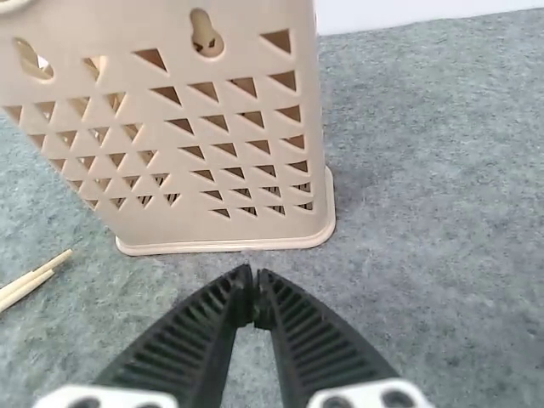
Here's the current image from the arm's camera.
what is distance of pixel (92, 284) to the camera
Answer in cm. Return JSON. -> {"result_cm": 23.4}
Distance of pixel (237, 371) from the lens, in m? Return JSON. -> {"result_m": 0.187}
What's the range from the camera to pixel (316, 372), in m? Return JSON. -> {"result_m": 0.085}
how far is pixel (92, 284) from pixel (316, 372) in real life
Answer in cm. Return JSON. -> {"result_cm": 19.3}
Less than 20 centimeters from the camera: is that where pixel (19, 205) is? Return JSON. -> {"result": false}
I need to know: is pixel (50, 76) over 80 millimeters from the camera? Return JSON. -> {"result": true}
